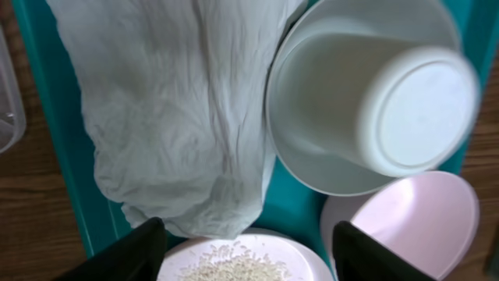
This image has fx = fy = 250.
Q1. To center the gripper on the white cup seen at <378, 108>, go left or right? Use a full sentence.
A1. The lateral correction needed for the white cup seen at <378, 108> is to the right.

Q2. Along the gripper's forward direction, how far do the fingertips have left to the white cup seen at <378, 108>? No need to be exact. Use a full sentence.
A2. For the fingertips to be even with the white cup seen at <378, 108>, the arm must advance 22 mm.

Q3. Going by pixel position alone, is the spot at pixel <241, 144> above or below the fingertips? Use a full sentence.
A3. In the photo, the spot at pixel <241, 144> is above the fingertips.

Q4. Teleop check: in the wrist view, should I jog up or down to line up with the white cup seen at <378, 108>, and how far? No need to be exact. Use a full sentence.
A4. To line the gripper up with the white cup seen at <378, 108> in its own frame, it must move 41 mm up.

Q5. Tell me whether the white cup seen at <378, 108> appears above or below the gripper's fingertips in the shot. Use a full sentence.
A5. The white cup seen at <378, 108> appears above the gripper's fingertips in the shot.

